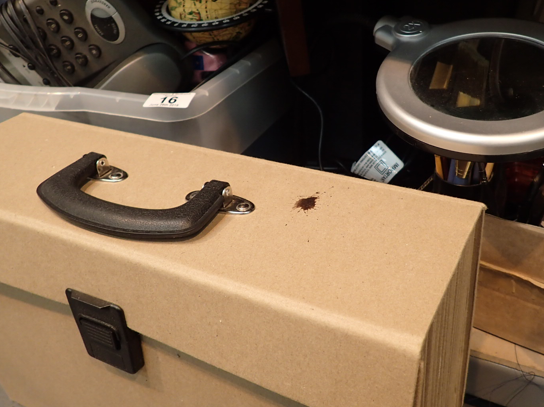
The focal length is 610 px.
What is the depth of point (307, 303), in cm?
34.1
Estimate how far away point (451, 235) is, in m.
0.371
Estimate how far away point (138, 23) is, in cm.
59.7
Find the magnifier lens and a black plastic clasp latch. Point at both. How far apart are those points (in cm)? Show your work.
Magnifier lens: at (490, 77), depth ≈ 47.2 cm
Black plastic clasp latch: at (105, 332), depth ≈ 41.5 cm
Offset in the image plane ≈ 33.4 cm
Depth offset = 47.2 − 41.5 = 5.7 cm
Straight-line distance = √(offset in the image plane² + depth offset²) = √(33.4² + 5.7²) = 33.9 cm
